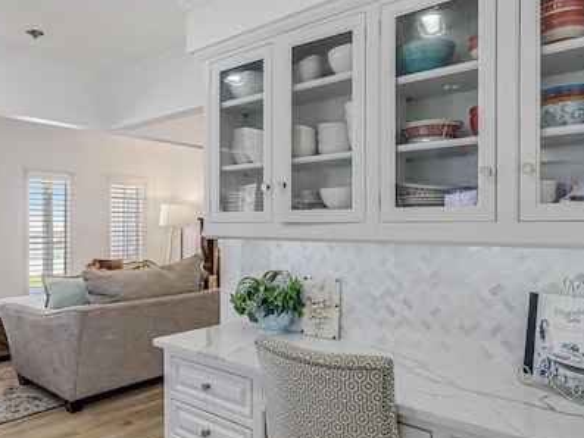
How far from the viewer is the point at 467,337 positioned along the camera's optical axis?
1924 mm

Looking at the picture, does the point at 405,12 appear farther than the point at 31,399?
No

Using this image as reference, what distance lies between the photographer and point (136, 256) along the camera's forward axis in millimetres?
7503

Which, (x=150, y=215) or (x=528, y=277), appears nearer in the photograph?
(x=528, y=277)

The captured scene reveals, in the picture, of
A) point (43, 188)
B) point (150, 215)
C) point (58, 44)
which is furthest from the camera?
point (150, 215)

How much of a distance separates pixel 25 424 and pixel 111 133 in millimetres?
2446

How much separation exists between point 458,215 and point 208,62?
1414 millimetres

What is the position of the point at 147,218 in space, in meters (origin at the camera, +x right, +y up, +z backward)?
(-2.27, 0.01, -7.68)

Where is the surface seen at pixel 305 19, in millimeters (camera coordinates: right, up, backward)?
(48, 818, -2101)

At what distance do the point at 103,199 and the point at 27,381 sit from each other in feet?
11.6

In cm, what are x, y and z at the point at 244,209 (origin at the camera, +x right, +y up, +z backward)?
(-22, 4, -227)

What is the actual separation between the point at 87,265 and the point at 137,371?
303cm

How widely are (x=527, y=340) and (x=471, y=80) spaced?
2.88ft

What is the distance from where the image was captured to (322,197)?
203 centimetres

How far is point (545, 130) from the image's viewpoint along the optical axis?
155 centimetres

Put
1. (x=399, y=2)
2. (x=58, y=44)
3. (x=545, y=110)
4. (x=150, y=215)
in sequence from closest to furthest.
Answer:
(x=545, y=110)
(x=399, y=2)
(x=58, y=44)
(x=150, y=215)

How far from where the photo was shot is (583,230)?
58.7 inches

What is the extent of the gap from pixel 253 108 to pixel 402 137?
0.74 metres

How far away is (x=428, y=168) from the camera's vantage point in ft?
5.92

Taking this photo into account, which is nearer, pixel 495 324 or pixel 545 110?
pixel 545 110

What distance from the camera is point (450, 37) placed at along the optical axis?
1765mm

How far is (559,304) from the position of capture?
168 cm

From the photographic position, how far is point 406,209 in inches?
70.6
